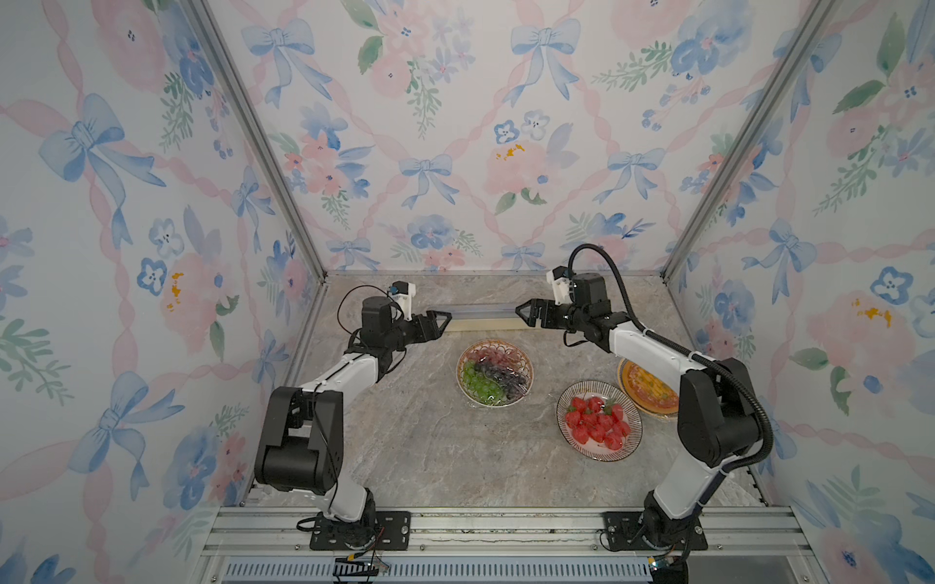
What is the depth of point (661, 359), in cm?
56.7
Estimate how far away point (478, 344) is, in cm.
101.4
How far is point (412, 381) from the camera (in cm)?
98.4
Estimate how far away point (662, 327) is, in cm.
110.1
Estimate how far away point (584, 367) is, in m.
1.01
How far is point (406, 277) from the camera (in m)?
1.23
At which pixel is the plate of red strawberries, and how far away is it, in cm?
(599, 421), 87.1 cm
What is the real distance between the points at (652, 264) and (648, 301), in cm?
16.5
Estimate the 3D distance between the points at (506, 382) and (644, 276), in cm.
66.4
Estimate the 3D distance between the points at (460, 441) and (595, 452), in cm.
31.7
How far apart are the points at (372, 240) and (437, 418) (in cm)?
60.8
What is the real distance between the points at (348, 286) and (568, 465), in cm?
85.4
